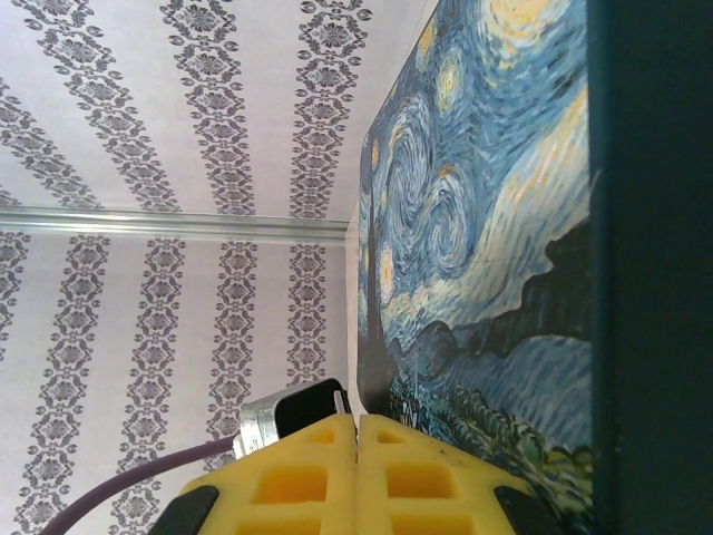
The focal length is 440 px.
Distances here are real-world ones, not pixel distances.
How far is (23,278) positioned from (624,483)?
94.8 centimetres

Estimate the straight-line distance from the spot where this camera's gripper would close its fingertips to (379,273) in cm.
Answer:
8.1

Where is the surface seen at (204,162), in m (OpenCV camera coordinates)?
(-0.234, -0.169, 0.670)

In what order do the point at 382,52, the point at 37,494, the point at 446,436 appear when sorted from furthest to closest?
the point at 37,494
the point at 382,52
the point at 446,436

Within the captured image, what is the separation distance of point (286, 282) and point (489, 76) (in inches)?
30.76

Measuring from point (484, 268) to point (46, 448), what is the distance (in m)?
0.850

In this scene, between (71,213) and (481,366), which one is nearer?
(481,366)

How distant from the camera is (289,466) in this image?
0.071 meters

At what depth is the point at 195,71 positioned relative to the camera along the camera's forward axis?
19.56 inches

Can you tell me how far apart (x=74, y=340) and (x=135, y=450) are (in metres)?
0.219

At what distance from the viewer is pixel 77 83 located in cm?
50.8

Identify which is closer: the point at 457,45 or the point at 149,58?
the point at 457,45

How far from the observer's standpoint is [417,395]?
0.395 feet

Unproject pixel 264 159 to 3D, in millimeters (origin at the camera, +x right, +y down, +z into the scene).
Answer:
(-140, -171, 666)

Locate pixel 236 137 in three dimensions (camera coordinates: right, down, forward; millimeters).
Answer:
(-169, -189, 614)

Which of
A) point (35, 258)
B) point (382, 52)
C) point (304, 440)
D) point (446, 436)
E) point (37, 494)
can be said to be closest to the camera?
point (304, 440)

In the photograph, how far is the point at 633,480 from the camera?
50 millimetres

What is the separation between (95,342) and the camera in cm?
75.5

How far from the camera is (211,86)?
518mm

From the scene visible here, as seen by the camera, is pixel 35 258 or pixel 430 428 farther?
pixel 35 258

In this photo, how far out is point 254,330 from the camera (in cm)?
80.9

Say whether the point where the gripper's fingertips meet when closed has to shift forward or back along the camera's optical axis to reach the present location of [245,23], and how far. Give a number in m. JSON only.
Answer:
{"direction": "forward", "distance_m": 0.344}

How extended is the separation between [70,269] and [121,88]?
0.418m

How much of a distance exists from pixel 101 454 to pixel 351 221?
1.866ft

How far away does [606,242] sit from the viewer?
2.12 inches

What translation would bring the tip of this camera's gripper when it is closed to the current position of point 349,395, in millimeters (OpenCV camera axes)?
(-13, 170, 642)

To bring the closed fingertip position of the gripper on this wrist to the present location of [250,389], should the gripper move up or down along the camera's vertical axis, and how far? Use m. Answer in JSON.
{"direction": "down", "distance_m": 0.172}
